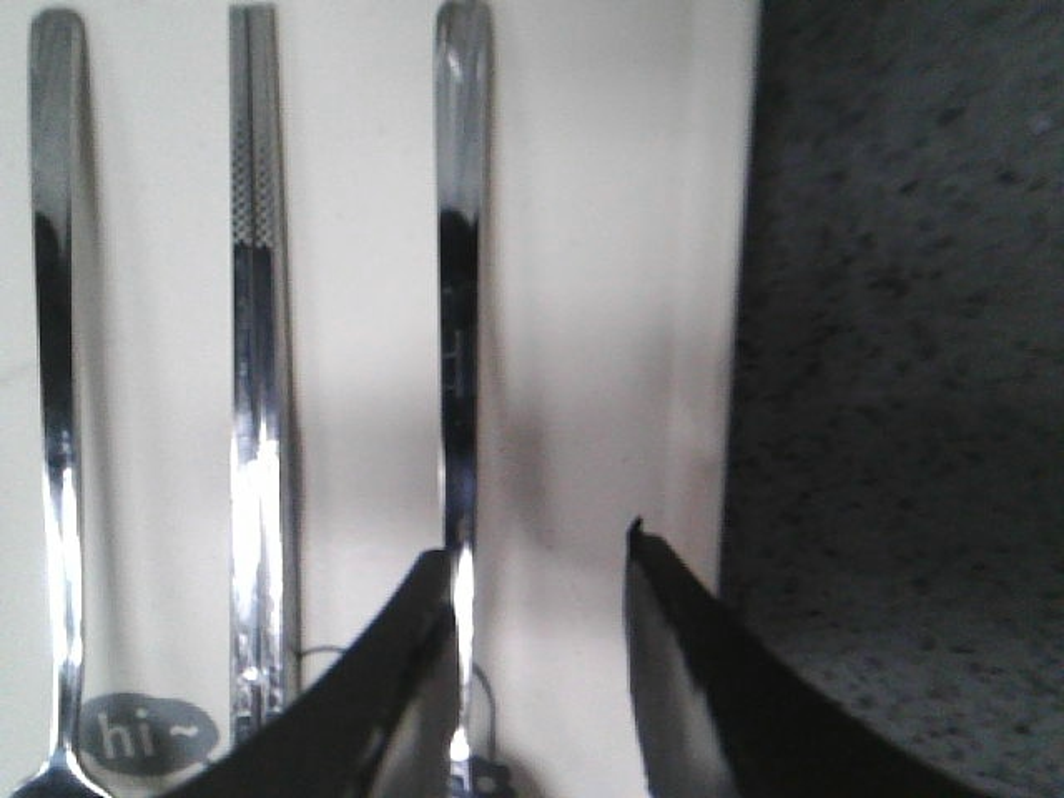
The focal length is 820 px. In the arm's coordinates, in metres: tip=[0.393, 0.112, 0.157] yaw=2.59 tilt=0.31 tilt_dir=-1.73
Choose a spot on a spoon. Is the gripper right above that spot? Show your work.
Spoon: at (57, 34)
Going straight down, the gripper lands at: (570, 532)
Gap right in the image ≈ -0.091 m
Gap up in the image ≈ 0.095 m
Image right, in the arm's axes = (cos(yaw), sin(yaw)) = (cos(2.59), sin(2.59)) = (-0.852, 0.524)
Image up, in the arm's axes = (-sin(yaw), cos(yaw)) = (-0.524, -0.852)
Move = gap right × image right + gap up × image up = -0.091 × (-0.852, 0.524) + 0.095 × (-0.524, -0.852) = (0.028, -0.129) m
New position = tip + move = (0.393, 0.112) + (0.028, -0.129) = (0.421, -0.017) m
Length of the move = √(0.028² + (-0.129)²) = 0.132 m
Lined up (within 0.02 m)? 0.132 ≥ 0.02, so no
